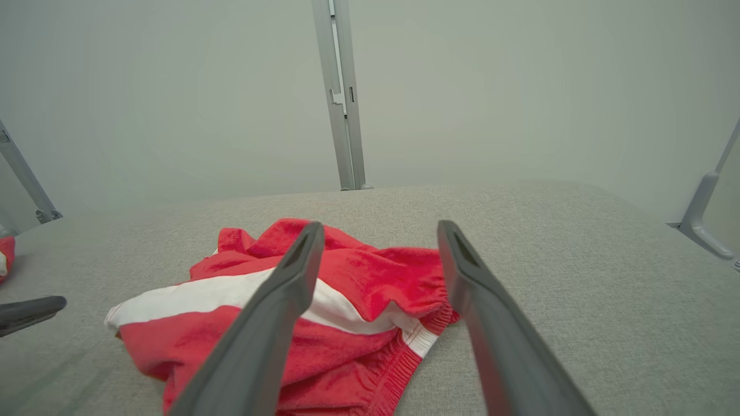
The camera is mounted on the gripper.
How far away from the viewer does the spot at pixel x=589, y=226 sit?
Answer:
about 0.33 m
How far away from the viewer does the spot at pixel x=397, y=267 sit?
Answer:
about 0.22 m
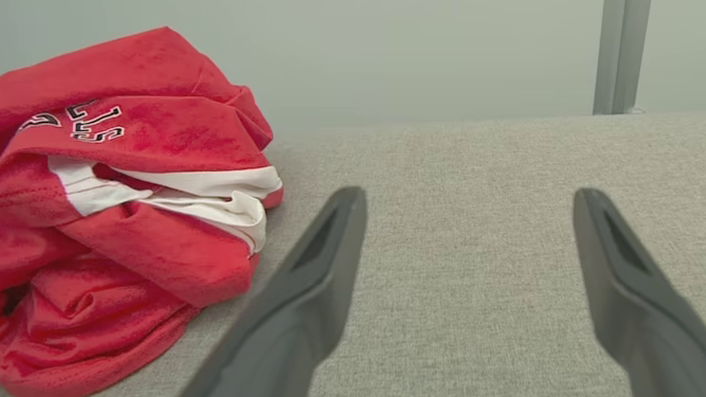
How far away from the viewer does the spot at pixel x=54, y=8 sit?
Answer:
about 0.71 m
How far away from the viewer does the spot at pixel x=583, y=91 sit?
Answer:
about 0.68 m
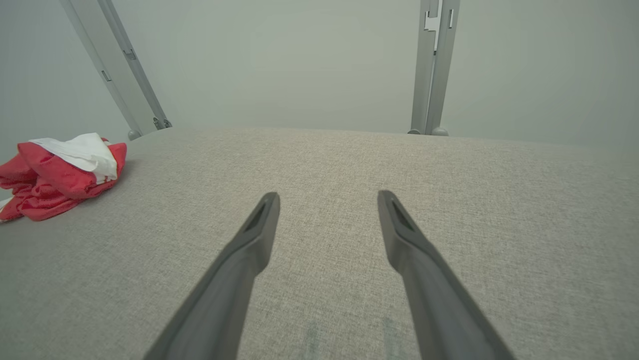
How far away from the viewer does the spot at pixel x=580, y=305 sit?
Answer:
about 0.14 m
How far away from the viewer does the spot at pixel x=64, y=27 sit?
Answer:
about 0.64 m
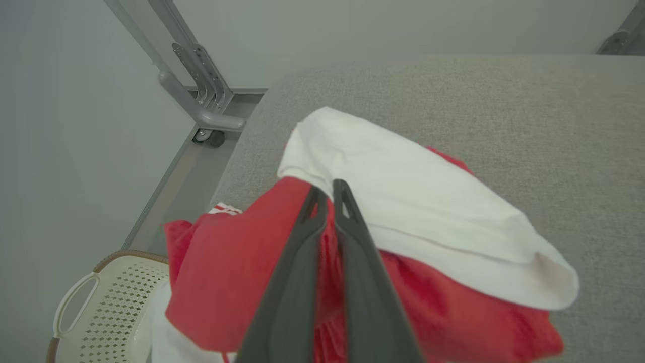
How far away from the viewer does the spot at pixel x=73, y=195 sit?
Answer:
about 0.40 m
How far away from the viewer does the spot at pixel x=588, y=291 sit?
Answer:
about 0.13 m
